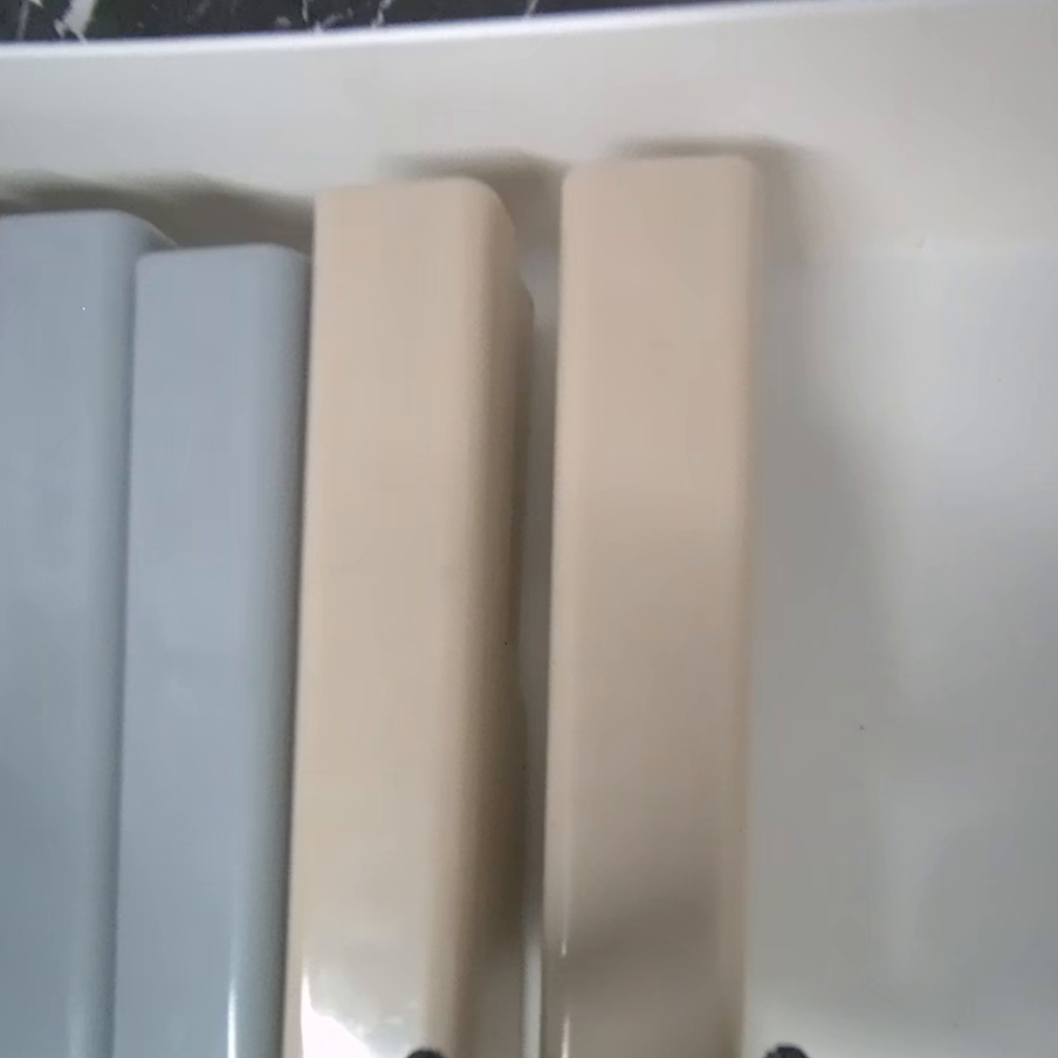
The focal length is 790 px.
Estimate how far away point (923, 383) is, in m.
0.132
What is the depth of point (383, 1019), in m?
0.105
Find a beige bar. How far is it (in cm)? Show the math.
Pixel: (660, 224)
Edges: (548, 719), (745, 724)
Apparent span = sqrt((745 - 548)**2 + (724 - 719)**2) = 197 px
Actual span ~ 2.5 cm
Depth = focal length * actual span / apparent span = 790 * 2.5 / 197 = 10.0 cm
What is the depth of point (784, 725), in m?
0.133
